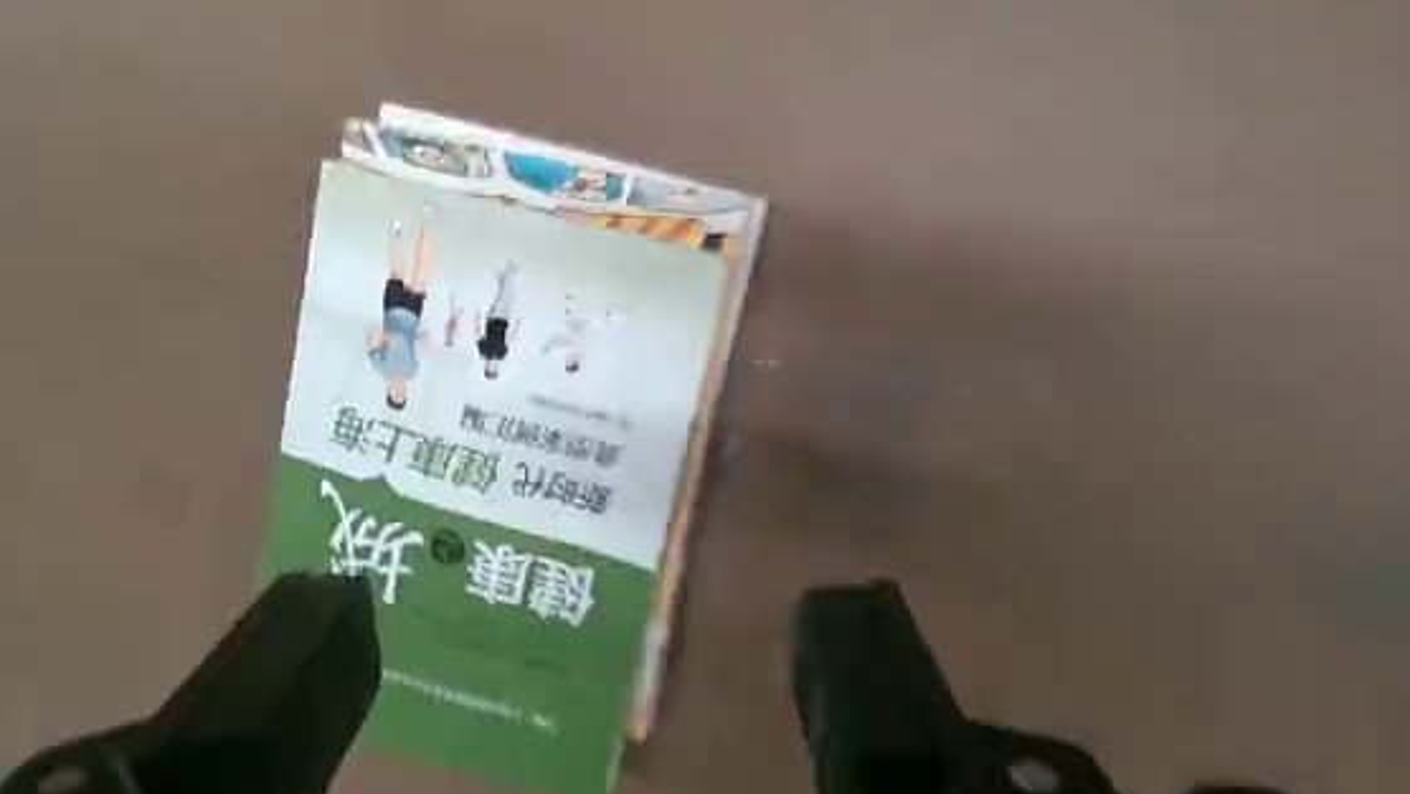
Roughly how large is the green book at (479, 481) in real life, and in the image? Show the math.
Real size ≈ 27.9 cm
Edge pixels: (419, 757), (553, 145)
Size in the image = √((553 − 419)² + (757 − 145)²) = 626 px
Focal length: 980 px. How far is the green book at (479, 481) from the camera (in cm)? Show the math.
Depth = focal length × real size / size in the image = 980 × 27.9 / 626 = 43.7 cm
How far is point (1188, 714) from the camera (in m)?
0.38
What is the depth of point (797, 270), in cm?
39.7
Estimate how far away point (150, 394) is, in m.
0.49
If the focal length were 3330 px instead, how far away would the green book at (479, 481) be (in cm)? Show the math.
Depth = focal length × real size / size in the image = 3330 × 27.9 / 626 = 148.4 cm
